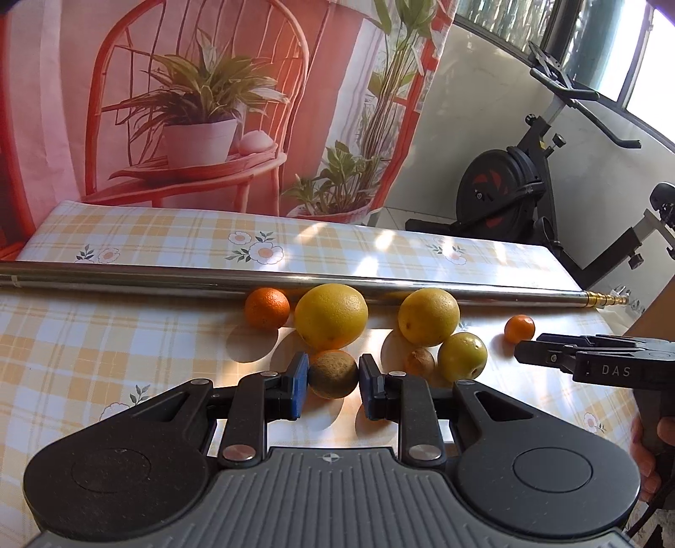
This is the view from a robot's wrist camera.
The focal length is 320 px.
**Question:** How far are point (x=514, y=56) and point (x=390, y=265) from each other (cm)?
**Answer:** Looks like 144.3 cm.

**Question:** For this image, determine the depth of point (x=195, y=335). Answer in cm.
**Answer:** 24.5 cm, roughly.

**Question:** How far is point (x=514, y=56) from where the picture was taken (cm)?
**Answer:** 99.4 cm, roughly.

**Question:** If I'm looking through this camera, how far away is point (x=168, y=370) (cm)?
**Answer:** The camera is 21.5 cm from point (x=168, y=370).

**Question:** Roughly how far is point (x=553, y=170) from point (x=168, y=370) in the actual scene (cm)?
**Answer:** Straight line: 150.9 cm.

